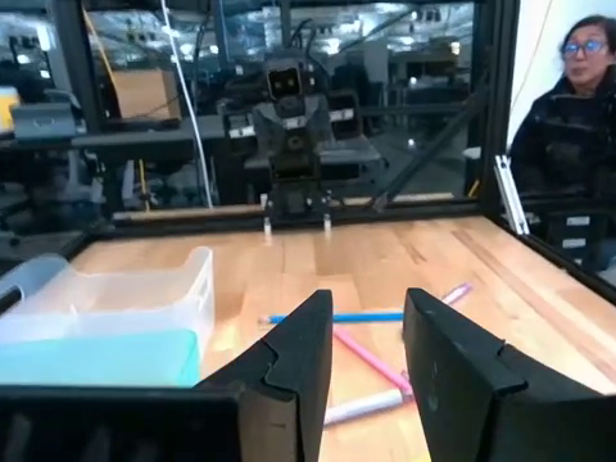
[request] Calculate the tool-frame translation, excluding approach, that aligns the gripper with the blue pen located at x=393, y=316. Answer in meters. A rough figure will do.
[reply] 0.05 meters to the right / 0.18 meters down
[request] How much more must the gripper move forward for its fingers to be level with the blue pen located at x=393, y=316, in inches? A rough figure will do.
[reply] 12 inches
